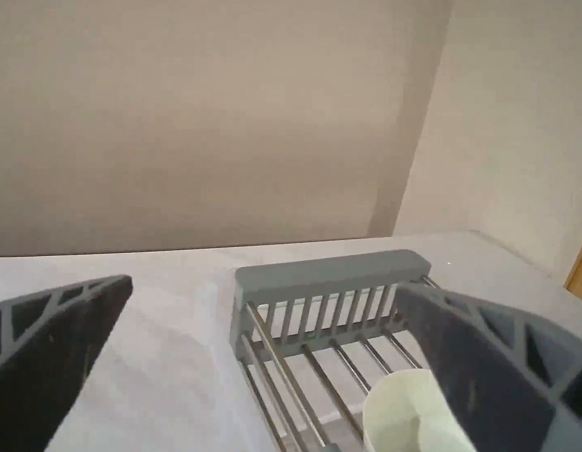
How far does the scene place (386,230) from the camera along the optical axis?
1.423m

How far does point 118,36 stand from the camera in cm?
79.1

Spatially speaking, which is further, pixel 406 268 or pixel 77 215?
pixel 77 215

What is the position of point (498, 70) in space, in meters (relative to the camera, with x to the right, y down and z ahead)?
(0.563, -0.406, 1.010)

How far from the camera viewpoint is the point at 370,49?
1.058m

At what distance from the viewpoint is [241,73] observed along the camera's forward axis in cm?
94.6

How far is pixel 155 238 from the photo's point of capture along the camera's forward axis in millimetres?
1066

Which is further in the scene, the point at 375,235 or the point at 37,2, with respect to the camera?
the point at 375,235

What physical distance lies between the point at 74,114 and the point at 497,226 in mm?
1114

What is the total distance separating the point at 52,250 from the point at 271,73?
28.64 inches

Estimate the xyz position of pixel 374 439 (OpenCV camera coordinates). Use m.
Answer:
(0.065, 0.163, 0.307)

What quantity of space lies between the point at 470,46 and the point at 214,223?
35.04 inches

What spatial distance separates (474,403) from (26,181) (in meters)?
1.021

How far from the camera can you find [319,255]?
85.4 centimetres

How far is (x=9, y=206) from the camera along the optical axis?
864 mm

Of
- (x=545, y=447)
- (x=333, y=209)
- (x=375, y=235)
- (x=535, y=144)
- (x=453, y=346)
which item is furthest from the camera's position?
(x=375, y=235)

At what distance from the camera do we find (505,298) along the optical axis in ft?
2.700

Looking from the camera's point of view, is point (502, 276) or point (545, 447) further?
point (502, 276)

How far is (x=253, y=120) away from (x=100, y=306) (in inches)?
38.31

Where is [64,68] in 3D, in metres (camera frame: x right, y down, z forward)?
(-0.491, -0.335, 0.776)

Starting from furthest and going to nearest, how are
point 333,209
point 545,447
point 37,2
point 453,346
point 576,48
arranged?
1. point 333,209
2. point 576,48
3. point 37,2
4. point 453,346
5. point 545,447

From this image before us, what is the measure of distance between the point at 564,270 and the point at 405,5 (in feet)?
2.651

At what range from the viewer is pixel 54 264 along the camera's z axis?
0.671 meters
